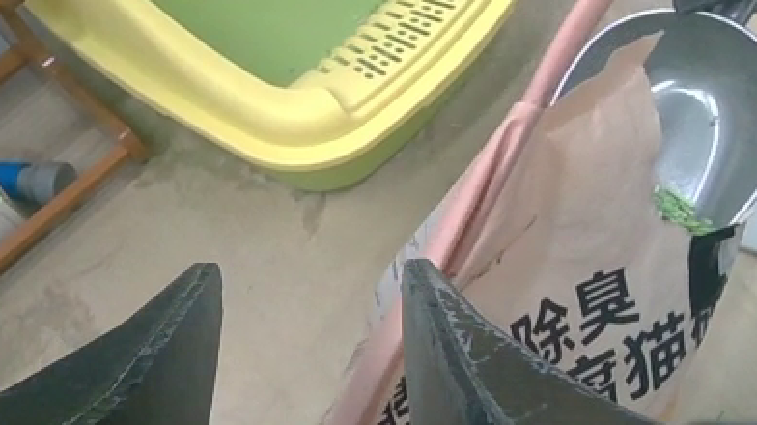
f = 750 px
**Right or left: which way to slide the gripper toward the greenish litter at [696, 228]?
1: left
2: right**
2

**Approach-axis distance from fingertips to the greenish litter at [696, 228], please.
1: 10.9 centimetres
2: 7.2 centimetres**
2

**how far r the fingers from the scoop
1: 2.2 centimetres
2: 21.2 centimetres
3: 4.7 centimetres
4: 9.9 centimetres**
2

